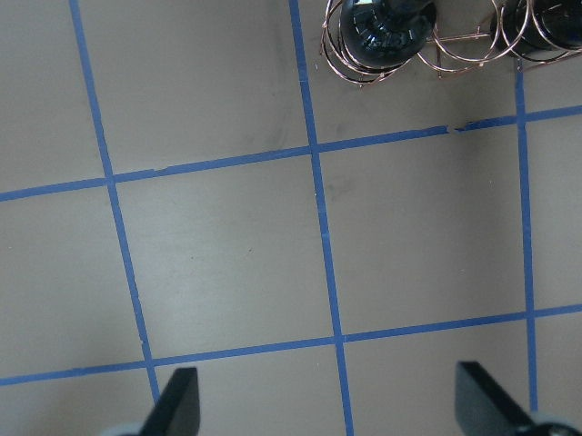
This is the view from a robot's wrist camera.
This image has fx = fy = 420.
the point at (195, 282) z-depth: 52.4 cm
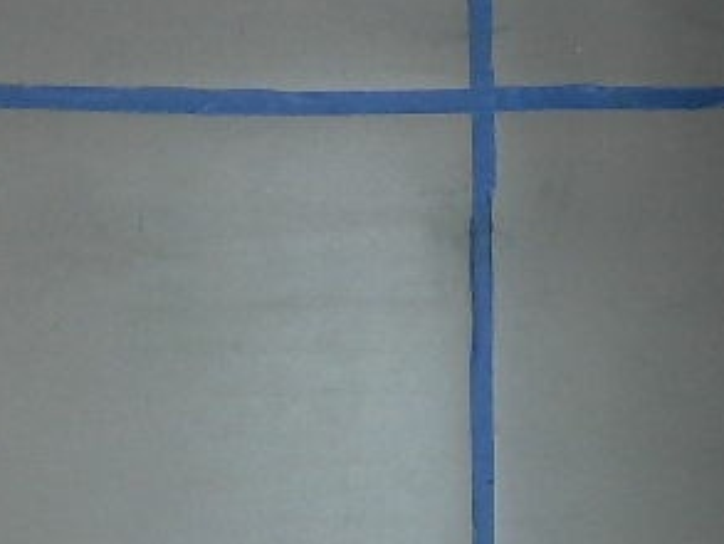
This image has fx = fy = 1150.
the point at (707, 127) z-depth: 48.4 cm
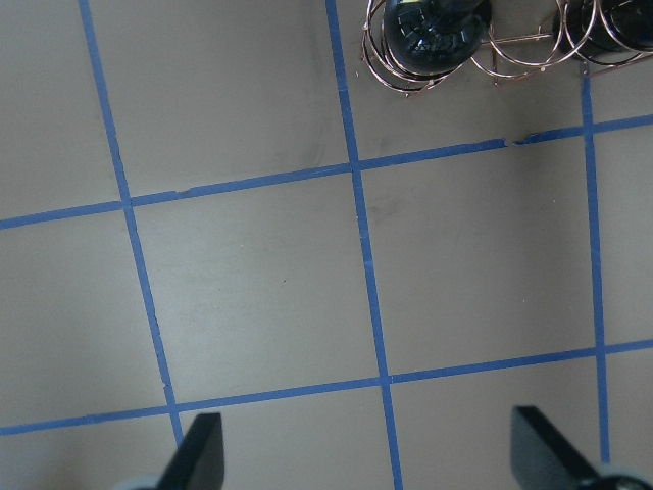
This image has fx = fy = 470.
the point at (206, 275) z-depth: 51.6 cm
